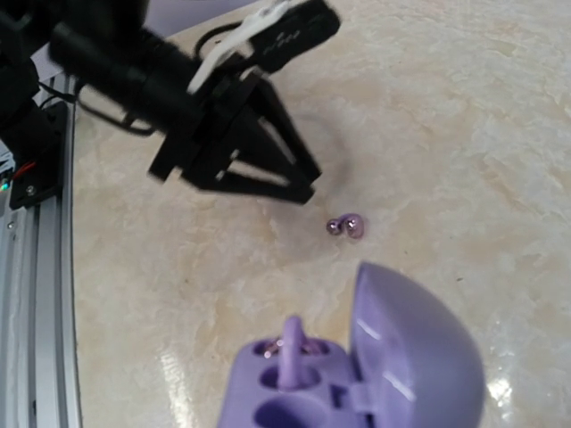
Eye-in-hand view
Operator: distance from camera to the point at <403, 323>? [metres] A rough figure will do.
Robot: 0.08 metres
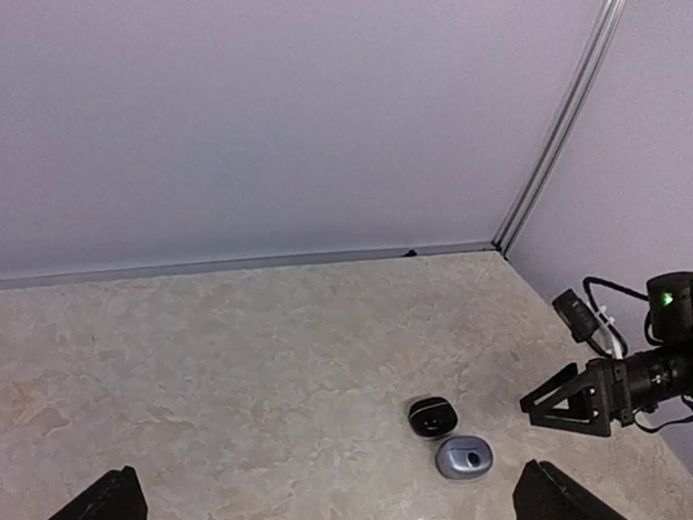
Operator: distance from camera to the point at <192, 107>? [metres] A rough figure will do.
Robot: 0.48 metres
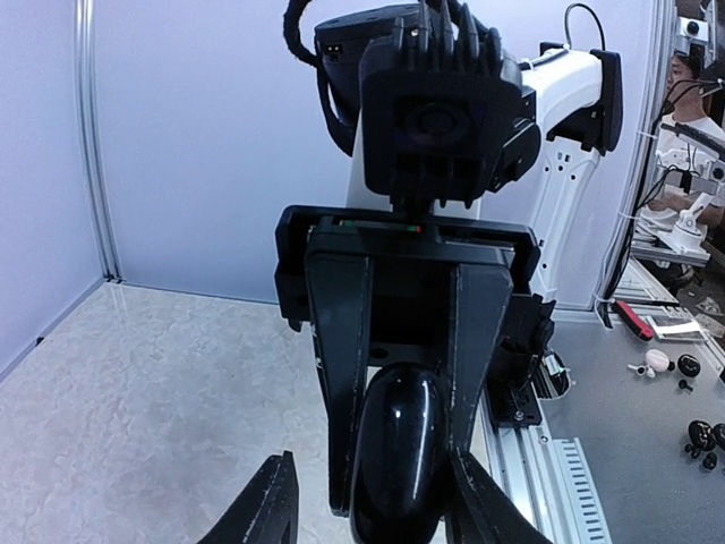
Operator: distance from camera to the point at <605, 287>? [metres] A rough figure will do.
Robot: 0.68 metres
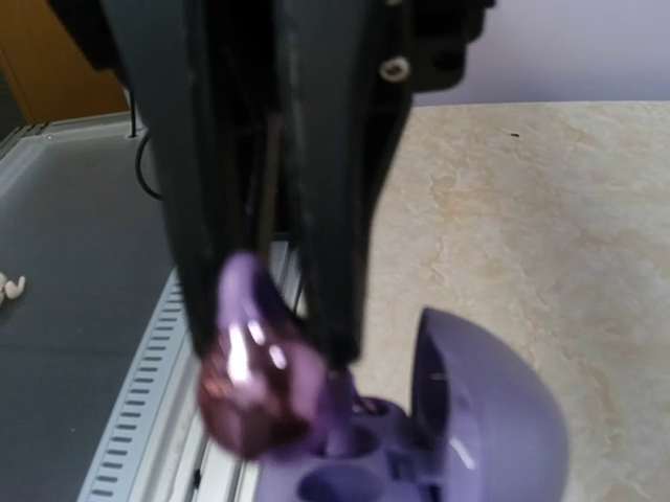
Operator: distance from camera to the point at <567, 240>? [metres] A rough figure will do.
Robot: 0.47 metres
